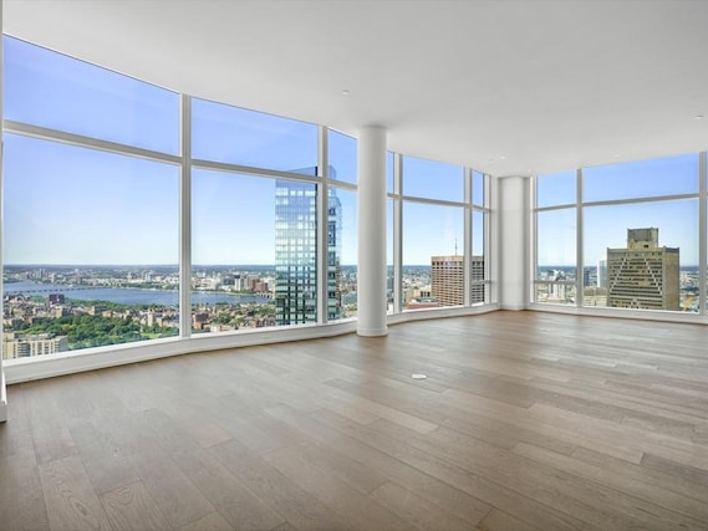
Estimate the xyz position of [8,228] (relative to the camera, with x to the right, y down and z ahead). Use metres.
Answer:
(-3.49, -0.38, 3.97)

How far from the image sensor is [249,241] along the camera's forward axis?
5683 millimetres

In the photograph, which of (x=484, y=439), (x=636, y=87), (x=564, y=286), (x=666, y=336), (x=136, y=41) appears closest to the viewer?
(x=484, y=439)

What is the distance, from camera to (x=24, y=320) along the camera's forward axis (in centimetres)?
405

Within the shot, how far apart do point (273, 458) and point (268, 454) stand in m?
0.06

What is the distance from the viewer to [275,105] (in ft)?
17.1

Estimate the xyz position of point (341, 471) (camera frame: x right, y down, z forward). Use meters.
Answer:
(-0.07, 1.15, 2.09)

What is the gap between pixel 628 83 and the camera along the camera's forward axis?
439 centimetres

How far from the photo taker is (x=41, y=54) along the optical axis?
4.11 metres

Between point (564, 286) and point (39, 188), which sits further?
point (564, 286)

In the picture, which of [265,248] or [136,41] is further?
[265,248]

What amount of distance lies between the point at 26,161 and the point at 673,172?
10.9 m

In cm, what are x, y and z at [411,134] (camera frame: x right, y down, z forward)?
(99, -224, 642)

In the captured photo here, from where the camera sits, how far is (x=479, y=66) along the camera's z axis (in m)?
4.07

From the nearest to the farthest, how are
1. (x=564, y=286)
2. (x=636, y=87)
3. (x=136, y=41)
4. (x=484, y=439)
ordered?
(x=484, y=439)
(x=136, y=41)
(x=636, y=87)
(x=564, y=286)

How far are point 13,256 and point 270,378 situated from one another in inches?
114

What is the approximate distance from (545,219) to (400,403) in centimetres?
832

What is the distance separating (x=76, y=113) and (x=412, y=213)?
5.66 meters

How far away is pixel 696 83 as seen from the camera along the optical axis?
14.2ft

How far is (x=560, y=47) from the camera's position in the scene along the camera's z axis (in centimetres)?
367

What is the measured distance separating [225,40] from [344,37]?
114 cm

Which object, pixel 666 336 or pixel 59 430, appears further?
pixel 666 336

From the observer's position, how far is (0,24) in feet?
9.87
